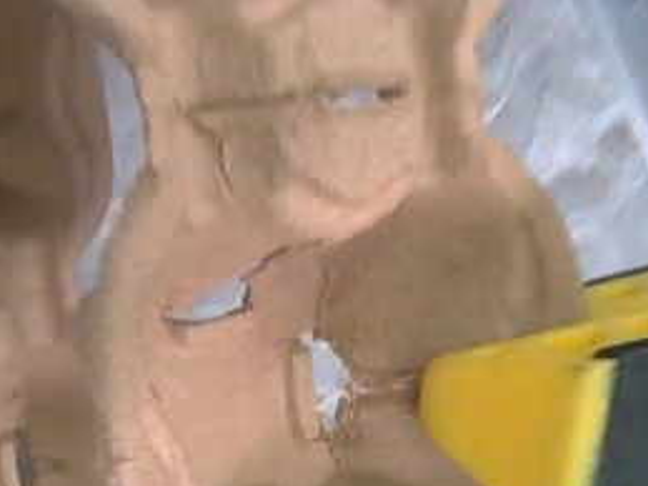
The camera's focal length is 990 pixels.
Which sits closer to the camera, the brown pulp cup carrier at (318,189) or the spot at pixel (506,118), in this frame?
=> the brown pulp cup carrier at (318,189)
Work out how far the spot at pixel (233,38) is from the camera's viewpoint. (Unit: mm) No need to be exact.
=> 138 millimeters
How far from the camera would you say the spot at pixel (434,224) is, in mm? No need to be exact.
=> 185 millimeters
i need the depth for the spot at pixel (471,144)
(Unit: mm) No need to be exact.
=> 172 millimeters
How far would I have to move to get from the spot at pixel (471,144) to the brown pulp cup carrier at (318,189) in a straight line, in mm? No need to be exact.
=> 38 millimeters
Depth check: is the spot at pixel (3,296) in front of the spot at pixel (574,206) from the camera's point of view?
=> yes
depth of the spot at pixel (271,179)
(Unit: mm) No need to be exact.
=> 141 millimeters
